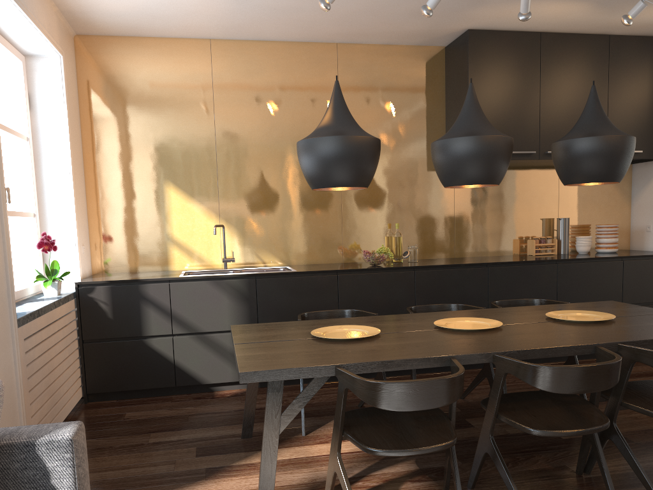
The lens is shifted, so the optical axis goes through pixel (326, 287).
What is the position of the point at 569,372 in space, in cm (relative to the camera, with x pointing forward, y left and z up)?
(217, -93, -33)

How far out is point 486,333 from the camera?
110 inches

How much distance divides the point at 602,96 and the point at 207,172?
347 cm

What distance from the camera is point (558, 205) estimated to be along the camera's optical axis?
544 centimetres

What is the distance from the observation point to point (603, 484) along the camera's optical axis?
8.59 ft

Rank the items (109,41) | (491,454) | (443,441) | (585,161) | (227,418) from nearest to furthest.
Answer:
(443,441)
(491,454)
(585,161)
(227,418)
(109,41)

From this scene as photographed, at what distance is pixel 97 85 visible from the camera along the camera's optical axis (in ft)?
14.8

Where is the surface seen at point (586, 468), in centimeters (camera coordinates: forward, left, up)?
(273, -126, -88)

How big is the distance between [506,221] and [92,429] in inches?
156

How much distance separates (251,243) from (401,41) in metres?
2.17

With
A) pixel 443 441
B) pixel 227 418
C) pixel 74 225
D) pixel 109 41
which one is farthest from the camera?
pixel 109 41

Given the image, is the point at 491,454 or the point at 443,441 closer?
the point at 443,441

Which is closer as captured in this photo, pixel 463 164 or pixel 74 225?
pixel 463 164

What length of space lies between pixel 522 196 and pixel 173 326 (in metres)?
3.42

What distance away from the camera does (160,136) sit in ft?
15.3

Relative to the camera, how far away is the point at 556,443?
122 inches

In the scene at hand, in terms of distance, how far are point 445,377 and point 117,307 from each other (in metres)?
2.78

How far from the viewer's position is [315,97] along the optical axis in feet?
16.0

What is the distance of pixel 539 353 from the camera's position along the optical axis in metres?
2.45

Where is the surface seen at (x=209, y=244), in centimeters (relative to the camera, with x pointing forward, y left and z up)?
(483, 100, 37)

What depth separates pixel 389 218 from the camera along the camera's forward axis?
5121mm

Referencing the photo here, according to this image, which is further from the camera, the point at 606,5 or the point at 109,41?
the point at 109,41

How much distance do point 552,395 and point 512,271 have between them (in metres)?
2.14
